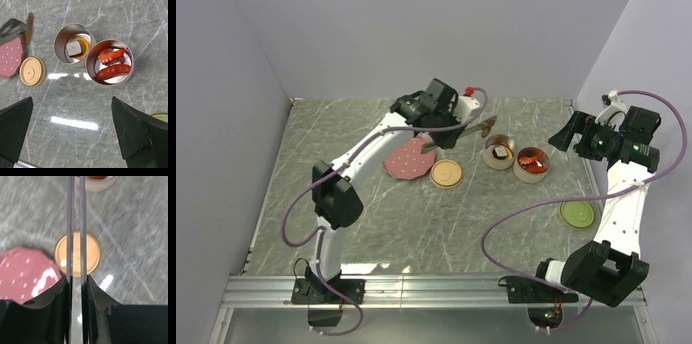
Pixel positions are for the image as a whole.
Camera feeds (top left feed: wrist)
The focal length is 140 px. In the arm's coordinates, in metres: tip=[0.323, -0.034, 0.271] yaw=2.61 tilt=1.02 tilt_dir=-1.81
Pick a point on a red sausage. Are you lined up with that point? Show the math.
Red sausage: pixel (113, 70)
Spot straight below the gripper: (115, 96)
Gap right in the picture ~ 0.004 m
Gap up in the picture ~ 0.067 m
Picture right, in the arm's axes = (cos(yaw), sin(yaw)) = (cos(2.61), sin(2.61)) = (-0.862, 0.507)
Picture up, in the arm's axes = (-sin(yaw), cos(yaw)) = (-0.507, -0.862)
Move = gap right * picture right + gap up * picture up = 0.004 * (-0.862, 0.507) + 0.067 * (-0.507, -0.862) = (-0.037, -0.056) m
New position = tip + move = (0.323, -0.034) + (-0.037, -0.056) = (0.286, -0.090) m
Distance to move = sqrt((-0.037)**2 + (-0.056)**2) = 0.067 m
Lined up (within 0.02 m)? 0.067 >= 0.02, so no
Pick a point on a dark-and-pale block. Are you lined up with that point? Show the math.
Dark-and-pale block: pixel (74, 48)
Spot straight below the gripper: (115, 96)
Gap right in the picture ~ -0.101 m
Gap up in the picture ~ 0.134 m
Picture right, in the arm's axes = (cos(yaw), sin(yaw)) = (cos(2.61), sin(2.61)) = (-0.862, 0.507)
Picture up, in the arm's axes = (-sin(yaw), cos(yaw)) = (-0.507, -0.862)
Move = gap right * picture right + gap up * picture up = -0.101 * (-0.862, 0.507) + 0.134 * (-0.507, -0.862) = (0.019, -0.167) m
New position = tip + move = (0.323, -0.034) + (0.019, -0.167) = (0.342, -0.201) m
Distance to move = sqrt(0.019**2 + (-0.167)**2) = 0.168 m
Lined up (within 0.02 m)? 0.168 >= 0.02, so no
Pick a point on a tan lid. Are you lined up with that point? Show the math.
Tan lid: pixel (32, 71)
Spot straight below the gripper: (115, 96)
Gap right in the picture ~ -0.290 m
Gap up in the picture ~ 0.089 m
Picture right, in the arm's axes = (cos(yaw), sin(yaw)) = (cos(2.61), sin(2.61)) = (-0.862, 0.507)
Picture up, in the arm's axes = (-sin(yaw), cos(yaw)) = (-0.507, -0.862)
Move = gap right * picture right + gap up * picture up = -0.290 * (-0.862, 0.507) + 0.089 * (-0.507, -0.862) = (0.205, -0.224) m
New position = tip + move = (0.323, -0.034) + (0.205, -0.224) = (0.528, -0.258) m
Distance to move = sqrt(0.205**2 + (-0.224)**2) = 0.304 m
Lined up (within 0.02 m)? 0.304 >= 0.02, so no
